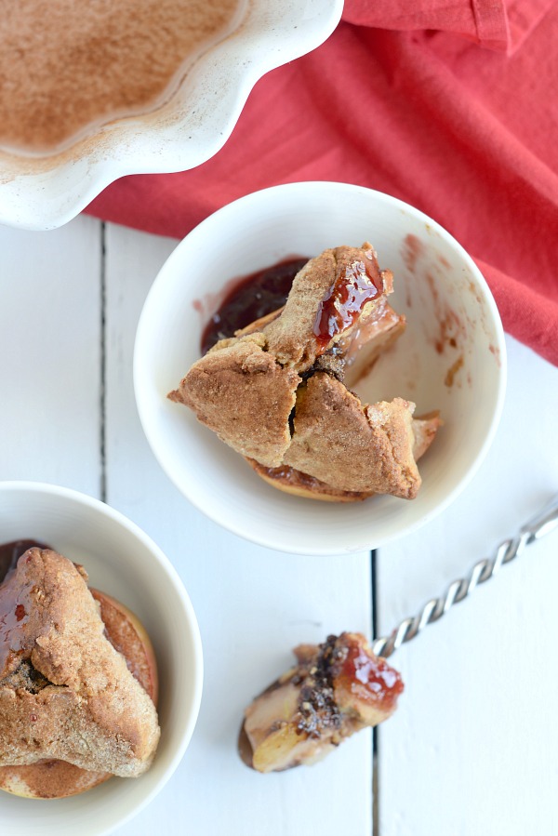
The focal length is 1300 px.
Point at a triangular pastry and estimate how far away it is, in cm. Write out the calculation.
Position in the image: (312, 388)
Opposite edges: (308, 261), (326, 497)
Apparent size = √((326 - 308)² + (497 - 261)²) = 237 px
Actual size ≈ 9.0 cm
Distance = focal length · actual size / apparent size = 1300 · 9.0 / 237 = 49.4 cm
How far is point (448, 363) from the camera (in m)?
0.540
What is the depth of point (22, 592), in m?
0.499
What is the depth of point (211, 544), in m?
0.571
